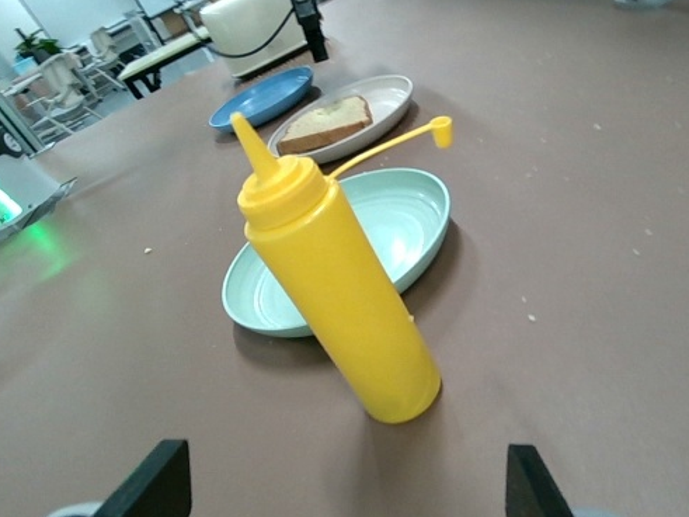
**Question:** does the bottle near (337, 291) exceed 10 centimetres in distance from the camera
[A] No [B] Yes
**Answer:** B

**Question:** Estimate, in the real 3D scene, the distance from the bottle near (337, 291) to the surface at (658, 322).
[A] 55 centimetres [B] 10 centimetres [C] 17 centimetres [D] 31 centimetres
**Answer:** C

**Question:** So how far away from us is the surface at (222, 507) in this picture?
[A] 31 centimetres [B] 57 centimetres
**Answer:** A

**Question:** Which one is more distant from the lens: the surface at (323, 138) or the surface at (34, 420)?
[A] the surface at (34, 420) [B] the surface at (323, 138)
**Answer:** B

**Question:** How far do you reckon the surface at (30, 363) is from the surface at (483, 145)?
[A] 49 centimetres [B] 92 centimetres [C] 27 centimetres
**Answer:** A

